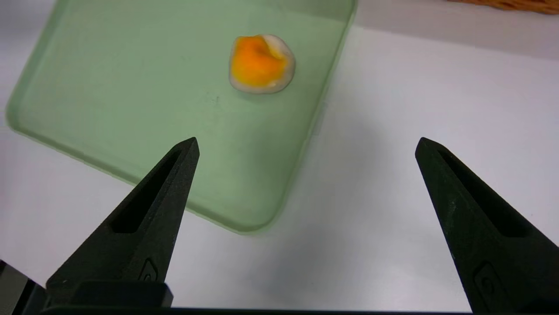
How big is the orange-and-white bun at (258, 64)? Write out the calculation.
Physical span ≈ 6.0 cm
Opposite edges: (229, 64), (295, 64)
Apparent span = 295 − 229 = 66 px
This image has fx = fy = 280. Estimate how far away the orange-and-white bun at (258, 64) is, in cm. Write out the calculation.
Distance = focal length × physical span ÷ apparent span = 280 × 6.0 ÷ 66 = 25.5 cm
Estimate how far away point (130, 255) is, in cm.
6.6
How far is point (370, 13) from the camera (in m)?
0.277
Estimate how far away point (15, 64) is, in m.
0.383
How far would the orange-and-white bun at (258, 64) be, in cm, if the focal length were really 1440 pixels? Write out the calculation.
Distance = focal length × physical span ÷ apparent span = 1440 × 6.0 ÷ 66 = 130.9 cm
